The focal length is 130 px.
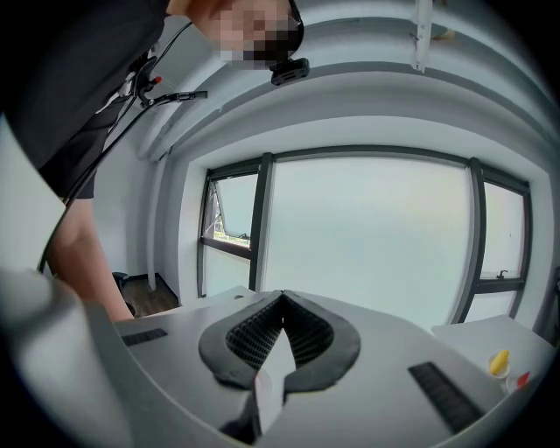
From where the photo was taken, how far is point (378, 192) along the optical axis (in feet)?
2.453

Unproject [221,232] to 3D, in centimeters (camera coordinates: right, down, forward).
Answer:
(-80.5, 10.9, 168.7)

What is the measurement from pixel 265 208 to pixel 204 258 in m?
1.124

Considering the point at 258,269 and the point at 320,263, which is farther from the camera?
the point at 258,269

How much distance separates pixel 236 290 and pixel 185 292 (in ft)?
3.988

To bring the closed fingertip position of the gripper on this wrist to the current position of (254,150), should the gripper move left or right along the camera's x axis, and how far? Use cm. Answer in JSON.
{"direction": "left", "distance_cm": 22.3}

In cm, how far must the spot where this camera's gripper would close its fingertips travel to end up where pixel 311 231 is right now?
88.0

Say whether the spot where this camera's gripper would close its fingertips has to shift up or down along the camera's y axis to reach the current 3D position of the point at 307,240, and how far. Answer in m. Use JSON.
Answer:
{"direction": "down", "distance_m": 0.066}

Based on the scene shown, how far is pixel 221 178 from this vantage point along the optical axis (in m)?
1.382

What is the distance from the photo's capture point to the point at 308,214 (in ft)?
3.190

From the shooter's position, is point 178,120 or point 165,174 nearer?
point 178,120

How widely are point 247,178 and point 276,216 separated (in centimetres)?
58.0

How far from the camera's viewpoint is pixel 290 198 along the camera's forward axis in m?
1.045

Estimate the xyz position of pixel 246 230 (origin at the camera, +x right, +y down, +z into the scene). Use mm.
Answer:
(-404, 73, 1482)

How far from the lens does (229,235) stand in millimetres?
1631

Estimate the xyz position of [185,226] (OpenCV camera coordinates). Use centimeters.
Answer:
(-110.4, 2.3, 131.8)

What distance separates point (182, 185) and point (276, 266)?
1.373 metres

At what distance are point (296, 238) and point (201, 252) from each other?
4.095ft

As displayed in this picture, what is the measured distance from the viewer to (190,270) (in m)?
1.405

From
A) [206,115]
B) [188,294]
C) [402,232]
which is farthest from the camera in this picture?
[188,294]

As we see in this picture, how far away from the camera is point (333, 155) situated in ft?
2.804

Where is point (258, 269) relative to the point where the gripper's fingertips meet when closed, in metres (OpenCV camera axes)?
(-0.189, 0.329, 0.977)

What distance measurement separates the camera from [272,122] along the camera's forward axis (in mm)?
731

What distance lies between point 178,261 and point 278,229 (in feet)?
4.098

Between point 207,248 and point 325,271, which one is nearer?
point 325,271

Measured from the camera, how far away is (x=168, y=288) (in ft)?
5.038

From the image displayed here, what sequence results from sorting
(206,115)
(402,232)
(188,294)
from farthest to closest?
(188,294) → (206,115) → (402,232)
